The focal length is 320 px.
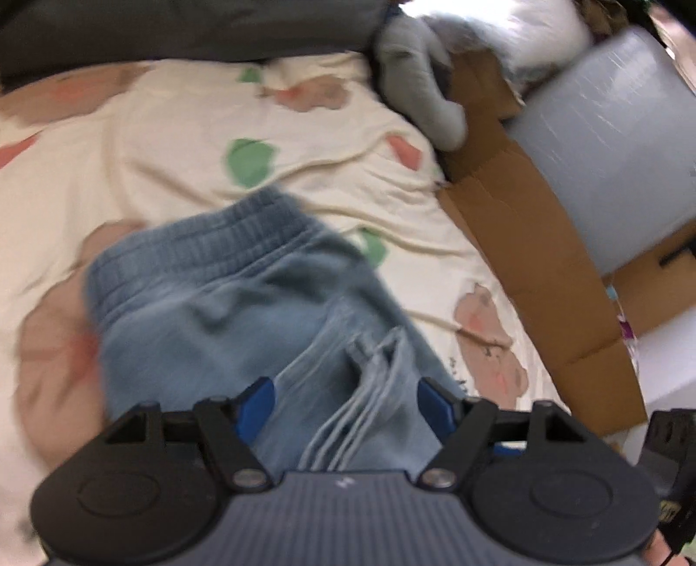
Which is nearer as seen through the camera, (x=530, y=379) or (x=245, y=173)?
(x=245, y=173)

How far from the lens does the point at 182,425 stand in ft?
0.274

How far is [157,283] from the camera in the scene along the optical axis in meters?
0.128

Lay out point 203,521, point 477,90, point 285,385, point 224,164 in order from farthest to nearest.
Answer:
point 477,90
point 224,164
point 285,385
point 203,521

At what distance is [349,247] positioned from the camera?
23.4 cm

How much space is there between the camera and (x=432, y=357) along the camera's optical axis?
0.949ft

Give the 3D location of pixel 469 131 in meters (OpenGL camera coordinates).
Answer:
(0.289, 0.399, -0.623)

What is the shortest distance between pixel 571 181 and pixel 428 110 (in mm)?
384

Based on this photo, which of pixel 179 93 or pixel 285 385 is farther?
pixel 179 93

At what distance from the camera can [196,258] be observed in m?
0.153

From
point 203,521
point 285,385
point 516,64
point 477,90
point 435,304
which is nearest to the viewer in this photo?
point 203,521

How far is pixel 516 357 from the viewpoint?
1.644 ft

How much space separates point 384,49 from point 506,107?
331mm

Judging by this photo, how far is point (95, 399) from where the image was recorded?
12.7 cm

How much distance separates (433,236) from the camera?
18.08 inches

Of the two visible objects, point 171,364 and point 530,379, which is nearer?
point 171,364

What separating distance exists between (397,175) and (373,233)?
0.431ft

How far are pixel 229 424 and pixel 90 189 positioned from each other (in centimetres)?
21.7

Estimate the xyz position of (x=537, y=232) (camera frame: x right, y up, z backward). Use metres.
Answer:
(0.430, 0.159, -0.607)

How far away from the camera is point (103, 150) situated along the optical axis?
0.184 m

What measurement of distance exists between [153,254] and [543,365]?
2.346 ft

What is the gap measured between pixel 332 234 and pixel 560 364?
0.674m

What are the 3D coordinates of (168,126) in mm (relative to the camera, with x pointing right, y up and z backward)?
(-164, 165, -231)
